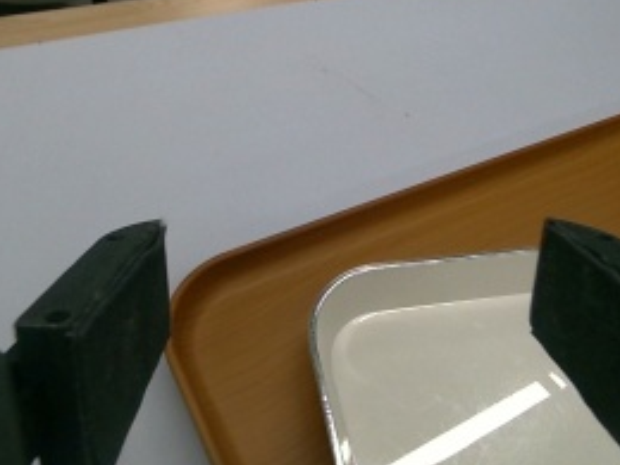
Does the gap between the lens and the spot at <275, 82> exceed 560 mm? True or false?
False.
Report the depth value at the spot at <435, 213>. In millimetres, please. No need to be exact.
230 mm.
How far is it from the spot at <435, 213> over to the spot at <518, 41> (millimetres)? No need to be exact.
Roughly 212 mm in a straight line.
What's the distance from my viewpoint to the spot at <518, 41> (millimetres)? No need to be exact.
Around 370 mm.
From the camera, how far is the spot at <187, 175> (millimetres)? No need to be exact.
Looks like 238 mm.
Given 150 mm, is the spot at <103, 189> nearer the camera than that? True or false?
False.
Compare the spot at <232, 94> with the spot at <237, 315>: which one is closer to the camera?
Pretty sure it's the spot at <237, 315>.
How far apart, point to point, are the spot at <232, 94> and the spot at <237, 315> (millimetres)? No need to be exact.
I get 152 mm.
